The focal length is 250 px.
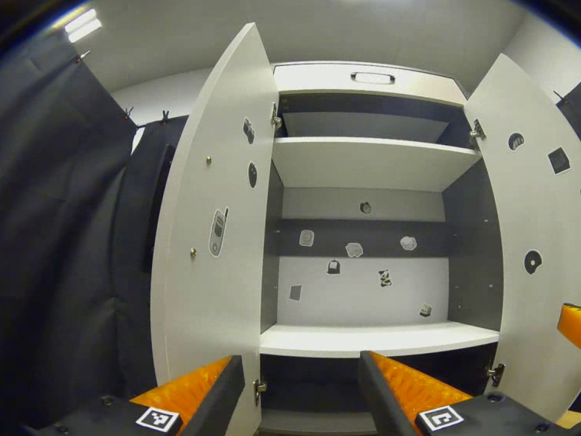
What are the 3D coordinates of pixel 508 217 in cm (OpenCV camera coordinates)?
(41.4, -1.7, 33.8)

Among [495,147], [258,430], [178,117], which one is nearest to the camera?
[258,430]

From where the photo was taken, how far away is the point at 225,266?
0.27 metres

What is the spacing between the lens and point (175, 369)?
145 mm

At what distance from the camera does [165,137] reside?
1.08m

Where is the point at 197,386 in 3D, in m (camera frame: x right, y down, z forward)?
(-0.050, 0.096, 0.092)

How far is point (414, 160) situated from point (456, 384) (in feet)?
2.18

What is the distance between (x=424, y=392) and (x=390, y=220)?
663mm

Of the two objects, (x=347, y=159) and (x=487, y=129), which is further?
(x=347, y=159)

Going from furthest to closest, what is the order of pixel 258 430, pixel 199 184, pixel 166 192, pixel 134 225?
1. pixel 134 225
2. pixel 258 430
3. pixel 199 184
4. pixel 166 192

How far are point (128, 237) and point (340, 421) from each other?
3.324 feet

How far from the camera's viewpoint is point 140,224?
3.016 feet

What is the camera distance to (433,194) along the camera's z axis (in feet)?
2.27

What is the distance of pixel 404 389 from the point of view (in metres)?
0.08

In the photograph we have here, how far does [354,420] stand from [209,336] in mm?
383

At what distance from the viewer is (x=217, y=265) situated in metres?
0.25

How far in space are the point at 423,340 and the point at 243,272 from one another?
0.37m

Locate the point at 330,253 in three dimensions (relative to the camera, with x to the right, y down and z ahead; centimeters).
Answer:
(11.2, 11.2, 68.7)

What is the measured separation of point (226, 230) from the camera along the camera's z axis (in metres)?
0.28

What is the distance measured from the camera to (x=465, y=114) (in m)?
0.46

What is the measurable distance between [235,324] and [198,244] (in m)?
0.14

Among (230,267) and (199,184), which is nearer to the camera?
(199,184)

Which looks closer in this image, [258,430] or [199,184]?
[199,184]
